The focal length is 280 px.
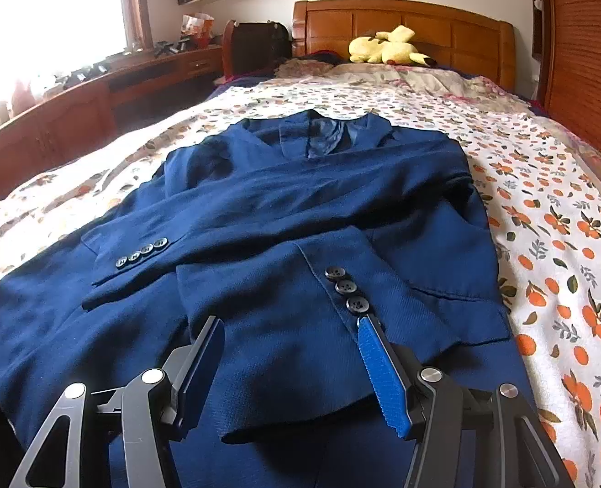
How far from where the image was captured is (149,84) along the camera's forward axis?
1.191m

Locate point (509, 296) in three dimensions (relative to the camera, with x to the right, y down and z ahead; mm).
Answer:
(185, 45, 194)

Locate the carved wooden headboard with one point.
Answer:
(429,24)

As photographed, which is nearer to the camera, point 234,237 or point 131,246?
point 234,237

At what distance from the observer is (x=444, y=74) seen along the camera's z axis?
1.111 meters

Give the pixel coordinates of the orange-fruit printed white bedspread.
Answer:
(567,223)

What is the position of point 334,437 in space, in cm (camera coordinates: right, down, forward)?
(1.6, 8.8, 10.5)

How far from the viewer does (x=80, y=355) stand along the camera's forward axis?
0.427ft

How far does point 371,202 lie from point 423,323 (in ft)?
0.433

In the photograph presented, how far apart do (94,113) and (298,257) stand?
1.366 m

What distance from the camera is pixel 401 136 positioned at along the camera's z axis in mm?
439

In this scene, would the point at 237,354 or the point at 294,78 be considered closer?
the point at 237,354

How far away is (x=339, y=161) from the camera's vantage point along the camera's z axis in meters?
0.344

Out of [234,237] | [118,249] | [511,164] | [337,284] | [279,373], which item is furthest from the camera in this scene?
[511,164]

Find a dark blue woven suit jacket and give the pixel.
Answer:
(293,223)

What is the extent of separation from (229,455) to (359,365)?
3.13 inches

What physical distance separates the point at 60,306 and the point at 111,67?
5.485 feet

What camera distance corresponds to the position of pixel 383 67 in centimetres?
124.0

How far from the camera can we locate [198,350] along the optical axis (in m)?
0.087

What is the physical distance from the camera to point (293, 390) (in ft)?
0.393
